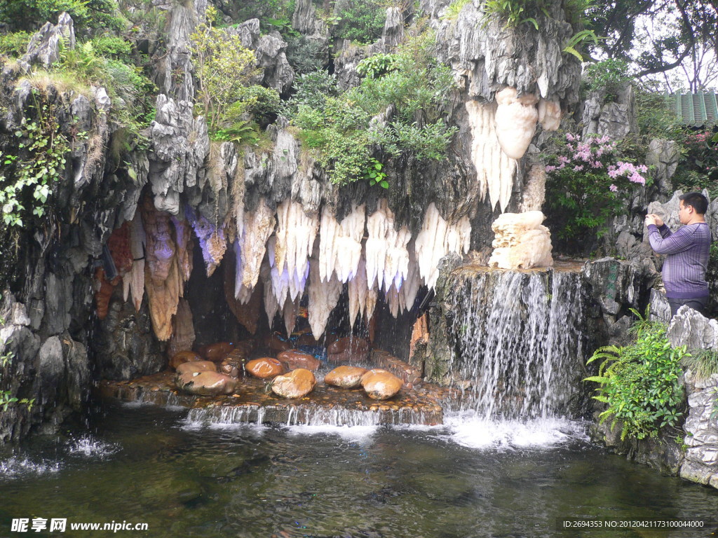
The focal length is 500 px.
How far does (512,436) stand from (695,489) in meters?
3.04

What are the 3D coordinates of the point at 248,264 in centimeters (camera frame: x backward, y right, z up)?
(-1248, -274, 11)

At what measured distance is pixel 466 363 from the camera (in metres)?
11.5

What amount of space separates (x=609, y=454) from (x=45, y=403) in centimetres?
994

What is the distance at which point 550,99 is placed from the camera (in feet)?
39.6

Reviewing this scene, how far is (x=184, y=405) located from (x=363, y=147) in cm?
699

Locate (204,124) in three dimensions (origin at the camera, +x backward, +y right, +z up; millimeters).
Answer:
(-11211, -3439, 3220)

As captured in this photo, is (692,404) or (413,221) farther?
(413,221)

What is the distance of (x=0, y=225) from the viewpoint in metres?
8.45

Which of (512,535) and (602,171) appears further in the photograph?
(602,171)

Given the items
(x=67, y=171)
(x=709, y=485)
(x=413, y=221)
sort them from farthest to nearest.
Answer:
(x=413, y=221), (x=67, y=171), (x=709, y=485)

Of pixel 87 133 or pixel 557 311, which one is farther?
pixel 557 311

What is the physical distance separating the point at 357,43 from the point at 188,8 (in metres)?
5.06

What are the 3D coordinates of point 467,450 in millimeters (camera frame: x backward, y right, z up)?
(-8914, 1916, -3218)

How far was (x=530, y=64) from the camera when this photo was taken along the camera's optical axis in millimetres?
11750

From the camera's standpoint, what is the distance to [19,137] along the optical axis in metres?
8.58

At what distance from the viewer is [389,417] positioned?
10.2 metres

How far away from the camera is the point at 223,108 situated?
41.4 feet

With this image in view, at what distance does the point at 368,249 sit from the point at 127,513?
7988 mm

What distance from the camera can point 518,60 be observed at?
11711 mm

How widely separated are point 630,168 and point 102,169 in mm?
12274

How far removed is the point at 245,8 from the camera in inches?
633

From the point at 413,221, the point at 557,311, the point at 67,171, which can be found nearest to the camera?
the point at 67,171
